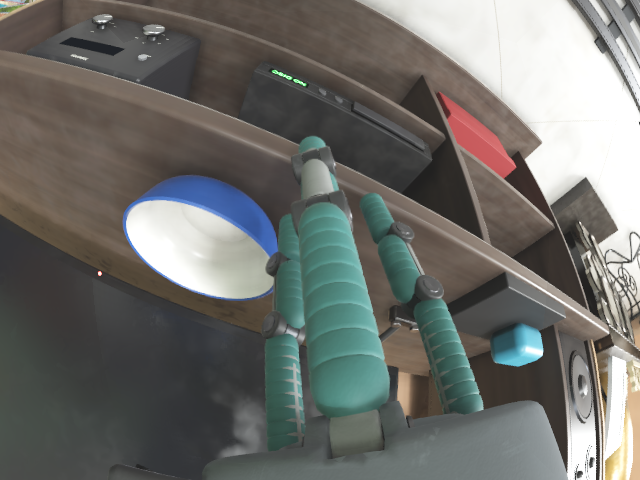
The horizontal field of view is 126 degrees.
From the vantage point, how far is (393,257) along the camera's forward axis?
142 millimetres

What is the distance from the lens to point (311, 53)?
71.0 cm

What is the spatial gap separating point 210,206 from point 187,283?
138 millimetres

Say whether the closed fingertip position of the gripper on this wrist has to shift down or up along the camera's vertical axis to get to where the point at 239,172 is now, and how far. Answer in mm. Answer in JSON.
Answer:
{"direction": "up", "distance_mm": 31}

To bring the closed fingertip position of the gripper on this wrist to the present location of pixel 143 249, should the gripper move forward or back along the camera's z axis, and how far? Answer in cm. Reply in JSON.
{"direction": "forward", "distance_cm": 6.7}

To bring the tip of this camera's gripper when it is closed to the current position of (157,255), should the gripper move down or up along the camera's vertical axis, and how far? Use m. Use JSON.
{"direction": "down", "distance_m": 0.037}

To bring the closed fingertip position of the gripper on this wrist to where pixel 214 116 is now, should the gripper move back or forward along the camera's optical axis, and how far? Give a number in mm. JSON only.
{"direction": "forward", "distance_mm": 21}

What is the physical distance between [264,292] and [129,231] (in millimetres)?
134

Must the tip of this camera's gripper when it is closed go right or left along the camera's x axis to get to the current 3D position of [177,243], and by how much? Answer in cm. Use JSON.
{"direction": "left", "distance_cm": 15.1}

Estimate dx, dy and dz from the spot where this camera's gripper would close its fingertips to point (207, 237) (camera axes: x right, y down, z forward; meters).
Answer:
(-0.120, 0.019, 0.109)

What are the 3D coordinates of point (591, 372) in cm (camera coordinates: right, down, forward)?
(58.6, 28.6, 38.6)

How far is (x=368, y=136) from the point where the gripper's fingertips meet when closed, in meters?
0.338

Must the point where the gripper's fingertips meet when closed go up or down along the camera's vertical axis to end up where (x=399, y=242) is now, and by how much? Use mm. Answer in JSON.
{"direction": "down", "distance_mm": 23}

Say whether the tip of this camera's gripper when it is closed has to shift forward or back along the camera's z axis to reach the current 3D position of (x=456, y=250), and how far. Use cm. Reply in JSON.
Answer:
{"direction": "forward", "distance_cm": 8.5}

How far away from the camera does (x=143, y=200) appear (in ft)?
0.574

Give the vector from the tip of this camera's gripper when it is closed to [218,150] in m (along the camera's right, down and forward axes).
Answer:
(-0.081, -0.046, 0.030)

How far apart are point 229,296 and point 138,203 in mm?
137

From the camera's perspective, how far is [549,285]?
1.027ft

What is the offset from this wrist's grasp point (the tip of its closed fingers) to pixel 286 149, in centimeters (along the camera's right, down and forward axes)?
(-2.9, -4.5, 3.4)

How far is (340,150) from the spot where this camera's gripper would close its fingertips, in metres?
0.352
